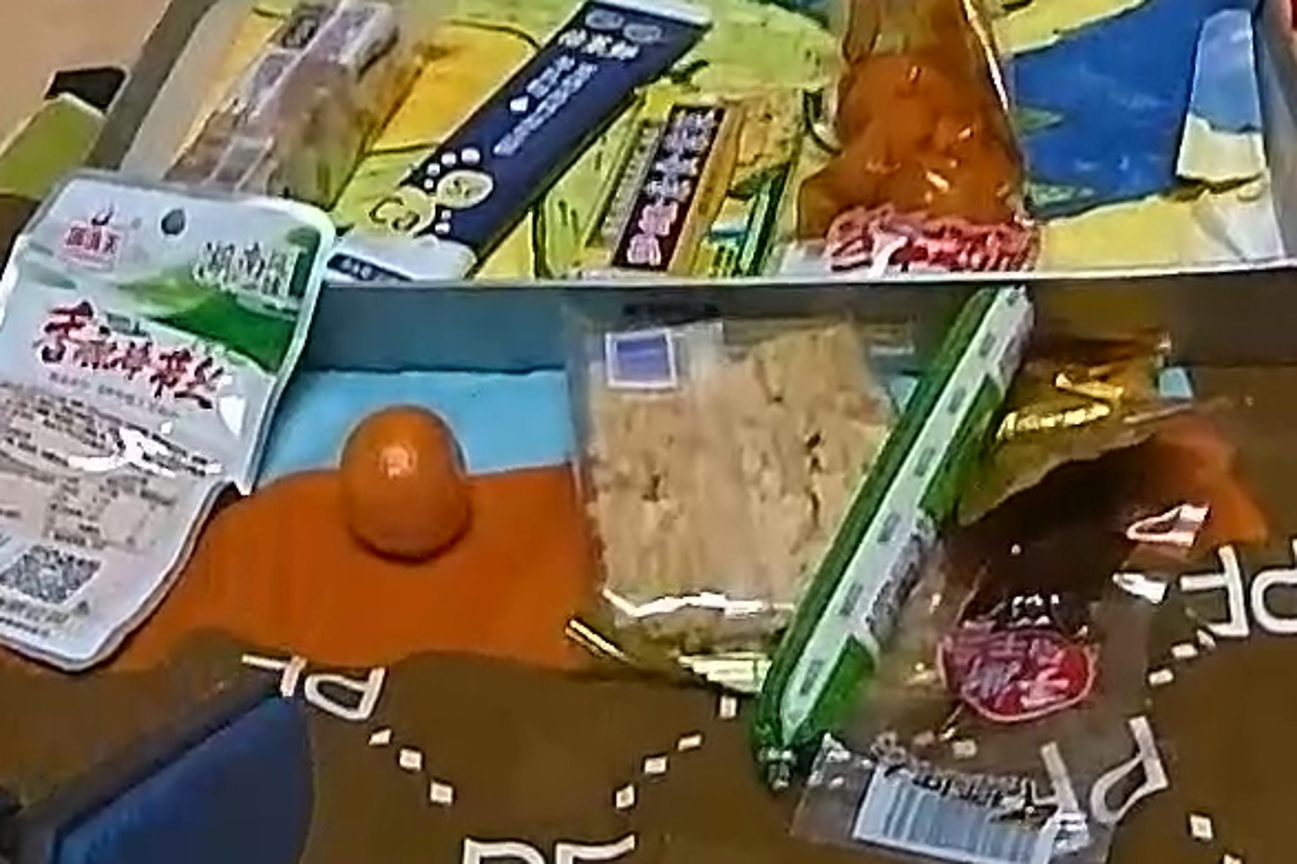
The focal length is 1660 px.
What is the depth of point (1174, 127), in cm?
50.3
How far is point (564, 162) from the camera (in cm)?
50.0
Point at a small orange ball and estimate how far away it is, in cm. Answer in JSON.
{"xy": [401, 476], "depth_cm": 36.9}
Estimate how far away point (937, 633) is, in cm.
31.8
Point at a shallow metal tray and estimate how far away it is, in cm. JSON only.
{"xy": [1211, 306], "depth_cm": 40.8}
